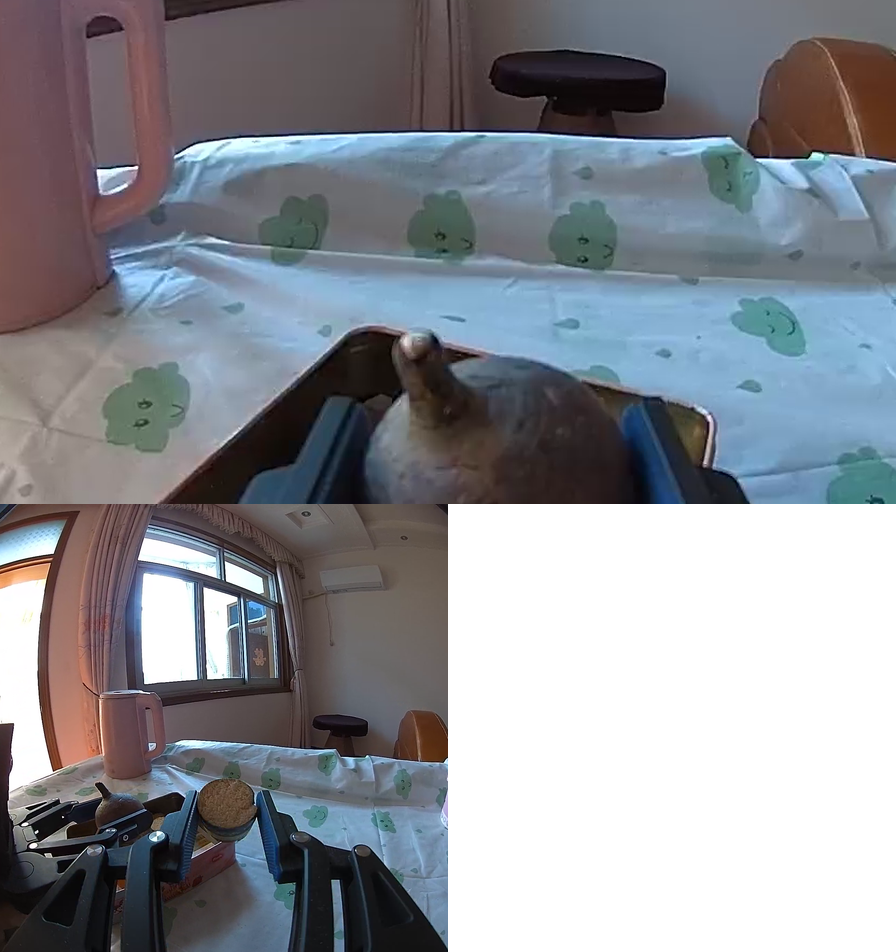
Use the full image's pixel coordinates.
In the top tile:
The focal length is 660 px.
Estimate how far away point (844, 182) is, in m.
0.45
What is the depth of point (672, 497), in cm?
8.9
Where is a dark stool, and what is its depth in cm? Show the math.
Pixel: (579, 81)
Endpoints: (493, 87), (665, 99)
Span in the image = √((665 − 493)² + (99 − 87)²) = 172 px
Physical span ≈ 56.7 cm
Distance from the camera = focal length × physical span ÷ span in the image = 660 × 56.7 ÷ 172 = 217.6 cm
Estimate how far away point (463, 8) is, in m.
2.33
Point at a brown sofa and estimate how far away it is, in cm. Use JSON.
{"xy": [859, 98], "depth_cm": 124.8}
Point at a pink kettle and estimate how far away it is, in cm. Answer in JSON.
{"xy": [19, 146], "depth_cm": 30.1}
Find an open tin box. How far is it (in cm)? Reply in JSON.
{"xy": [342, 362], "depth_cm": 26.0}
